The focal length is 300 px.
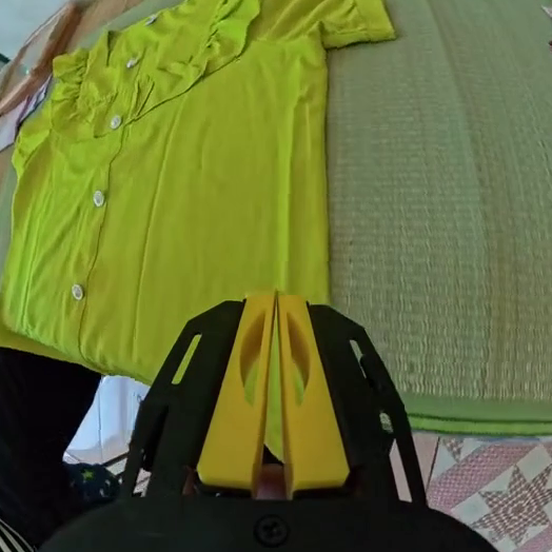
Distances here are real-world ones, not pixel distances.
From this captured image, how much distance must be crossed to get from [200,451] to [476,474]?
0.870 metres

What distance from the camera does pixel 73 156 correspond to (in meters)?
0.403

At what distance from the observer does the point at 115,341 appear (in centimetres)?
28.7

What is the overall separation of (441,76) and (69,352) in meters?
0.526

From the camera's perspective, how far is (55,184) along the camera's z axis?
16.16 inches

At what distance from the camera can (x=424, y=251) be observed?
0.207m

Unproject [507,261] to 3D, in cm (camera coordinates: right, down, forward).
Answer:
(17.3, -1.4, 18.2)

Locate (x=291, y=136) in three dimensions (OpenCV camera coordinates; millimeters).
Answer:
(14, -128, 256)

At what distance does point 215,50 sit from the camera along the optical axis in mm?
315

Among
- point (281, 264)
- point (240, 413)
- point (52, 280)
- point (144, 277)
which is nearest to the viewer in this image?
point (240, 413)

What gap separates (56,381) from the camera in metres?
0.398

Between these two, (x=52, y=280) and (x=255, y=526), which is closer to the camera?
(x=255, y=526)

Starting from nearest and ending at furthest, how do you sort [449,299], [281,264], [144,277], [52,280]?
[449,299]
[281,264]
[144,277]
[52,280]

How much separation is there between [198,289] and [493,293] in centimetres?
24.3

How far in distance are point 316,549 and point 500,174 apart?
0.882ft

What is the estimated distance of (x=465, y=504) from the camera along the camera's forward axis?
1.783 feet

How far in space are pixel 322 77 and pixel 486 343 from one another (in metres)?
0.279

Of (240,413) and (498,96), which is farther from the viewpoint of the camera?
(498,96)

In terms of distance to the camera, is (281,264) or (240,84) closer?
(281,264)

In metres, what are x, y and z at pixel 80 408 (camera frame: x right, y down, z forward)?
(-0.361, 0.236, 0.434)

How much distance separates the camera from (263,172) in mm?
262

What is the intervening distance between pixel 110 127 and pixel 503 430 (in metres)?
0.574

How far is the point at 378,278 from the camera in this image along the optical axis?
0.215 meters
